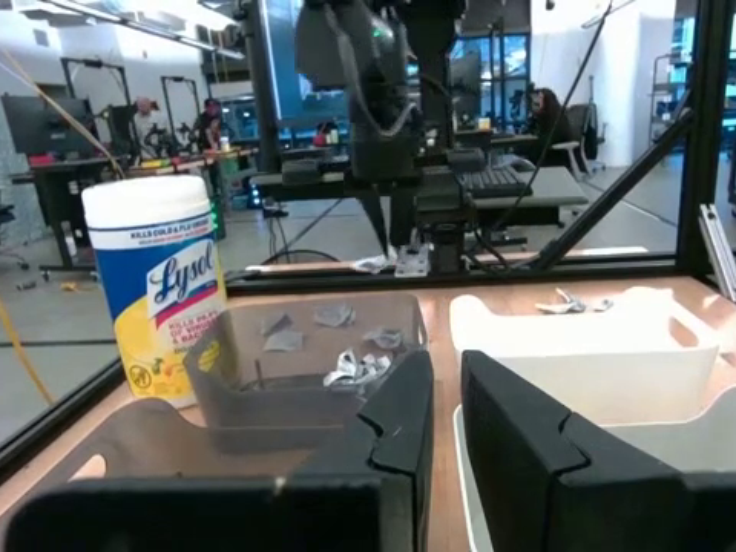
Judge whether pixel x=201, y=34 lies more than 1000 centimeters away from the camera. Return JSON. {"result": false}
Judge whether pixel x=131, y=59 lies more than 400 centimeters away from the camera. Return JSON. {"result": true}
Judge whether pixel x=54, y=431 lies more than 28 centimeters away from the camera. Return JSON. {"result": true}
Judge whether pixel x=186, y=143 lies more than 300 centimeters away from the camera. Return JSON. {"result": true}
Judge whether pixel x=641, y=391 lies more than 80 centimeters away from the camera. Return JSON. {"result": false}
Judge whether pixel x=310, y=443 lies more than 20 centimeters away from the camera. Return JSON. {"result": true}
